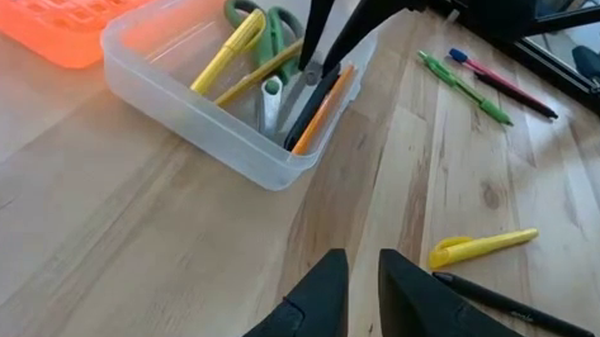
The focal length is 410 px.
<question>Is the orange tray seen at (50, 5) neither right of the centre nor in the exact middle of the photo?</question>
<answer>Yes.</answer>
<question>Suppose a check flags an error unless the green-handled scissors sits left of the gripper from the camera's view. Would the check pass?</question>
<answer>Yes.</answer>
